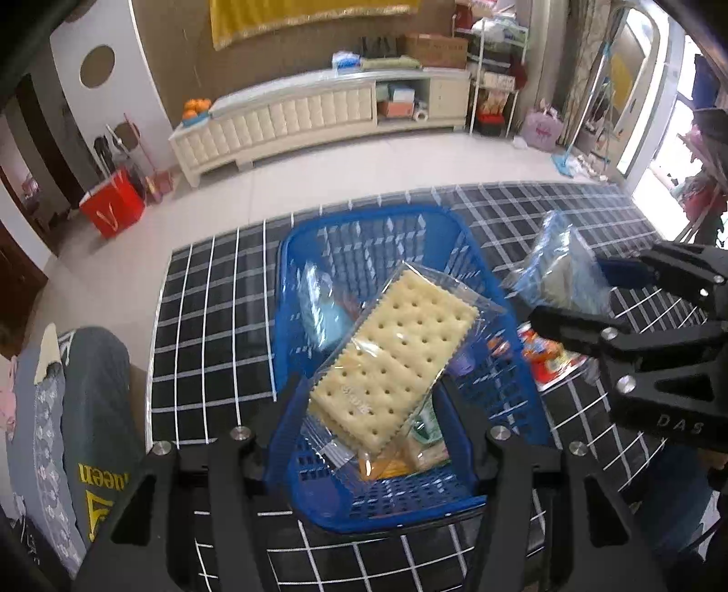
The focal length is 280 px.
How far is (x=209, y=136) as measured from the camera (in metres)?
1.11

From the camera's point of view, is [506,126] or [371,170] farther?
[506,126]

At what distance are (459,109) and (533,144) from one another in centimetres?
55.7

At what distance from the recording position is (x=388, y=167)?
1.26m

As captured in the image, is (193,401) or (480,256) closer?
(480,256)

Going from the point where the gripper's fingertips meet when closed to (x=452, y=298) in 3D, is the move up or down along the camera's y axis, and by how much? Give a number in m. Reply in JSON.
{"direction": "up", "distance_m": 0.038}

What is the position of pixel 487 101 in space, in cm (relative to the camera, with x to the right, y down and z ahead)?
(72.4, -124.1, 124.5)

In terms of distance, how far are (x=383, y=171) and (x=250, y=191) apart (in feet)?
2.19

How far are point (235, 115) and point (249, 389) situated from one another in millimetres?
1427

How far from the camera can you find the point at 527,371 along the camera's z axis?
17.3cm

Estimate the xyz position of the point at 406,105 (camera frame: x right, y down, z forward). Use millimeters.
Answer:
(217, -1141, 1285)

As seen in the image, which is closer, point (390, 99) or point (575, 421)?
point (575, 421)

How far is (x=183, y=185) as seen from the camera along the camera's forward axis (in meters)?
1.38

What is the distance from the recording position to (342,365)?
119 mm

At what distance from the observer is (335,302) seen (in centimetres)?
25.2

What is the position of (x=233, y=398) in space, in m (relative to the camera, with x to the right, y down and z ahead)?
(-0.165, 0.114, 0.300)

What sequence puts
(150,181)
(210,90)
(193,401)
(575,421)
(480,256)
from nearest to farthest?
(480,256) → (575,421) → (193,401) → (210,90) → (150,181)

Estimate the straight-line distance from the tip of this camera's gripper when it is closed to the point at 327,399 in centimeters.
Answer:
2.4

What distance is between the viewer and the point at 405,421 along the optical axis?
10.6 cm

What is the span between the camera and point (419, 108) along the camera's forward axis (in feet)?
4.33

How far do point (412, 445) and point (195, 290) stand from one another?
0.39 meters

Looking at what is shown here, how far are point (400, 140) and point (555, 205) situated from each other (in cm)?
121.6

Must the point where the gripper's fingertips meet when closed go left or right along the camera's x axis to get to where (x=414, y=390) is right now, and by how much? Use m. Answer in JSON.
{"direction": "right", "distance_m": 0.019}

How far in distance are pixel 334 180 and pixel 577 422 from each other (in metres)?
1.30

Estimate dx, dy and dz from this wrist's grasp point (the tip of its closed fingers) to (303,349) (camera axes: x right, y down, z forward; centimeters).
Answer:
(-5.4, 0.2, 9.7)

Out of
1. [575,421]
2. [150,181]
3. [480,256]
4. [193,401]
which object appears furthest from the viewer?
[150,181]

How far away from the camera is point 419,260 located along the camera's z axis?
31.8cm
